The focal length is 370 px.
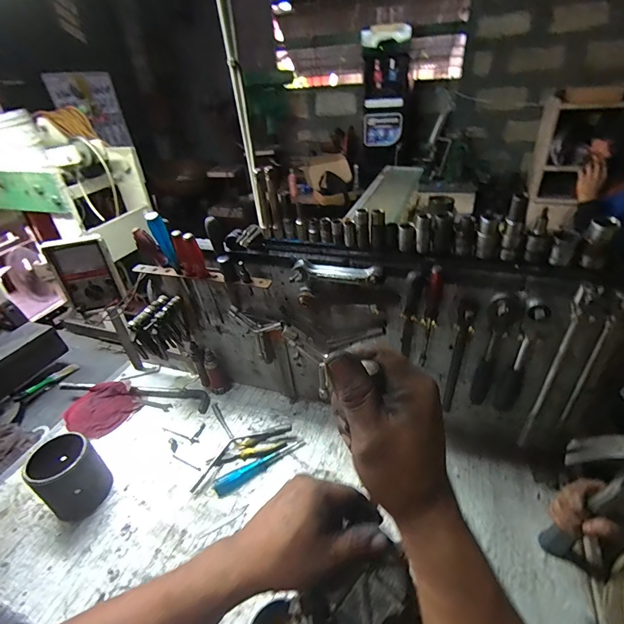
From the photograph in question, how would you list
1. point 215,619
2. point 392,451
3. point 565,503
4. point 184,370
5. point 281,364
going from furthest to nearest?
1. point 184,370
2. point 281,364
3. point 565,503
4. point 215,619
5. point 392,451

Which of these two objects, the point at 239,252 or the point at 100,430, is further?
the point at 100,430

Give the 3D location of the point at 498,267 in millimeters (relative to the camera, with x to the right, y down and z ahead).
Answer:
(282, -68, 560)

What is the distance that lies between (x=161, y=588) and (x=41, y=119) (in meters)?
1.572

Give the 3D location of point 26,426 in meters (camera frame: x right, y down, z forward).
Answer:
(-0.723, 0.289, 0.936)

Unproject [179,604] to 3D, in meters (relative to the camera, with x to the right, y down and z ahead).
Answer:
(-0.114, 0.252, 0.318)

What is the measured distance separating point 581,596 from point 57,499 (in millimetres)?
872

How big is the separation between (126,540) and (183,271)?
1.682ft

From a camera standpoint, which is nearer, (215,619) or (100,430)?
(215,619)

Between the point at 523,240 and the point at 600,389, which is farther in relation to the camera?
the point at 600,389

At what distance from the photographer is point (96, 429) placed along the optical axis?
0.889 metres

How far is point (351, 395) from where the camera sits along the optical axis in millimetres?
247

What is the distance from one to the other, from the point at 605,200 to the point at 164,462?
1780 mm

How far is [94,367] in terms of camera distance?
1.145 m

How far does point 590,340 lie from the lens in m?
0.557

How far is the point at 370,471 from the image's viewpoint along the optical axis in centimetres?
24.3

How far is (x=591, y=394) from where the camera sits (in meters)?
0.619

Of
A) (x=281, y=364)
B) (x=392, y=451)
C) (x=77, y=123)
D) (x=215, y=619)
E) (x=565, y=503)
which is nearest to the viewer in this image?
(x=392, y=451)

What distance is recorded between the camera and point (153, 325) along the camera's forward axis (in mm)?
796

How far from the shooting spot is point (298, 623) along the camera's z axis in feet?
1.299

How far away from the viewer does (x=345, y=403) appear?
24.9 centimetres

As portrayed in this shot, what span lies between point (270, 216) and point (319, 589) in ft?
1.794

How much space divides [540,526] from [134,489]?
766 millimetres
